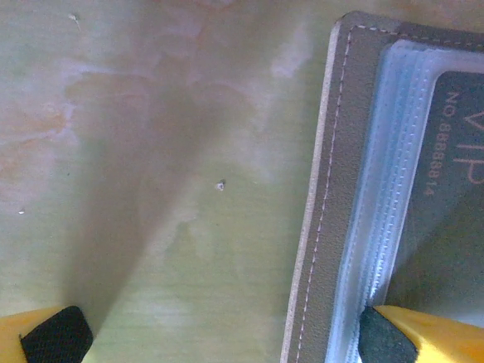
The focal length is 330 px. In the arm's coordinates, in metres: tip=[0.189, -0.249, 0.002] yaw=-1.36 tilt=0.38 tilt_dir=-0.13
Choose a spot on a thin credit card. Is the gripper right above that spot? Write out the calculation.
Thin credit card: pixel (437, 279)
Where the gripper would land: (222, 300)
Gap right in the picture ≈ 0.056 m
Gap up in the picture ≈ 0.009 m
Picture right, in the arm's axes = (cos(yaw), sin(yaw)) = (cos(-1.36), sin(-1.36)) = (0.209, -0.978)
Picture up, in the arm's axes = (-sin(yaw), cos(yaw)) = (0.978, 0.209)
Move = gap right · picture right + gap up · picture up = 0.056 · (0.209, -0.978) + 0.009 · (0.978, 0.209) = (0.021, -0.053) m
Goal = tip + move = (0.189, -0.249) + (0.021, -0.053) = (0.210, -0.302) m
Length of the move = √(0.021² + (-0.053)²) = 0.057 m
Lined up (within 0.02 m)? 0.057 ≥ 0.02, so no
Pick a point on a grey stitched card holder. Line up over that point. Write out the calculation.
Grey stitched card holder: pixel (361, 35)
Where the gripper would land: (222, 300)
Gap right in the picture ≈ 0.035 m
Gap up in the picture ≈ 0.073 m
Picture right, in the arm's axes = (cos(yaw), sin(yaw)) = (cos(-1.36), sin(-1.36)) = (0.209, -0.978)
Picture up, in the arm's axes = (-sin(yaw), cos(yaw)) = (0.978, 0.209)
Move = gap right · picture right + gap up · picture up = 0.035 · (0.209, -0.978) + 0.073 · (0.978, 0.209) = (0.079, -0.019) m
Goal = tip + move = (0.189, -0.249) + (0.079, -0.019) = (0.268, -0.268) m
Length of the move = √(0.079² + (-0.019)²) = 0.081 m
Lined up before the move (within 0.02 m)? 0.081 ≥ 0.02, so no
